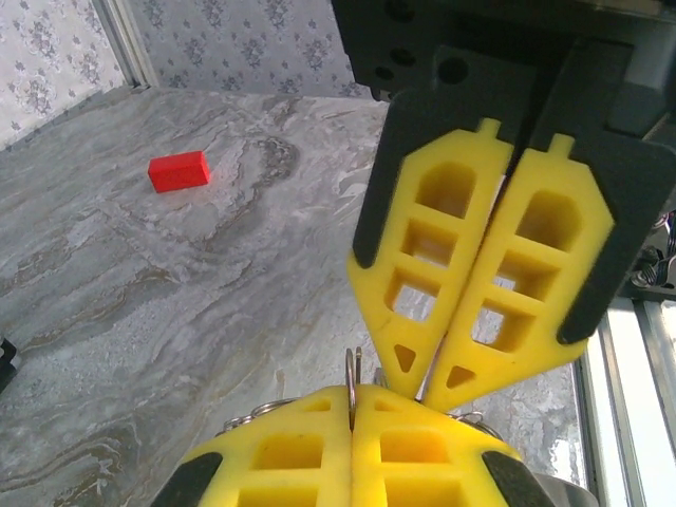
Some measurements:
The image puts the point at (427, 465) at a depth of 6 cm.
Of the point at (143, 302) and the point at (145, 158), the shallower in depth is the point at (143, 302).
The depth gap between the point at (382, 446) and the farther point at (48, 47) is 56 cm.
